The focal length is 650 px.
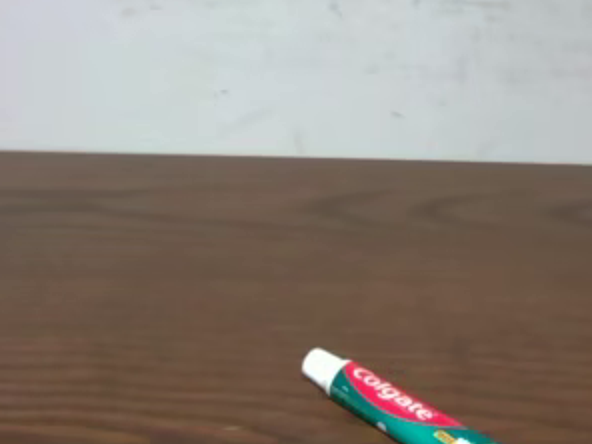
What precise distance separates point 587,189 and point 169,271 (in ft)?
1.169

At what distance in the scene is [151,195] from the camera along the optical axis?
0.558 m

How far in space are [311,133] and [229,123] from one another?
0.073 metres

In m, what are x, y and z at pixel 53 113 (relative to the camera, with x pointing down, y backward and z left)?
(-0.094, -0.625, 0.209)

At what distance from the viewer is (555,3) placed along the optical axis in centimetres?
52.8

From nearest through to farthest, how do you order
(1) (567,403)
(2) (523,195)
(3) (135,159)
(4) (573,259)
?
(1) (567,403)
(4) (573,259)
(2) (523,195)
(3) (135,159)

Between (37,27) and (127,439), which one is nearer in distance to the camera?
(127,439)

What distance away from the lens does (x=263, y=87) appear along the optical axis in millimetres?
591

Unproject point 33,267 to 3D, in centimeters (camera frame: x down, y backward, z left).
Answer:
(3.1, -46.9, 17.3)

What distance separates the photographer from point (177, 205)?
21.36 inches

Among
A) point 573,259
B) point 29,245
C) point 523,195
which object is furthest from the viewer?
point 523,195

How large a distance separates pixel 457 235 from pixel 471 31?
185mm

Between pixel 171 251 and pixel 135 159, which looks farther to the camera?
pixel 135 159

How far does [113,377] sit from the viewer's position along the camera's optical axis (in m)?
0.366

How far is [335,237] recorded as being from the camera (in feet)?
1.600

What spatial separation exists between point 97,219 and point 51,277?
80mm

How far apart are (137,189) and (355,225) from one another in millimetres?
189

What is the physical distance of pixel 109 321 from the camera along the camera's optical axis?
1.349 ft

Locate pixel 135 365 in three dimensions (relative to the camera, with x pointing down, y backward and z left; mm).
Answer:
(80, -373, 87)

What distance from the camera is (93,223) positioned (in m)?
0.520

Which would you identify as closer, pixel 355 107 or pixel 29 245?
pixel 29 245

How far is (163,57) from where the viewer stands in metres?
0.589

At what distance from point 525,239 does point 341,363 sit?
0.216 m
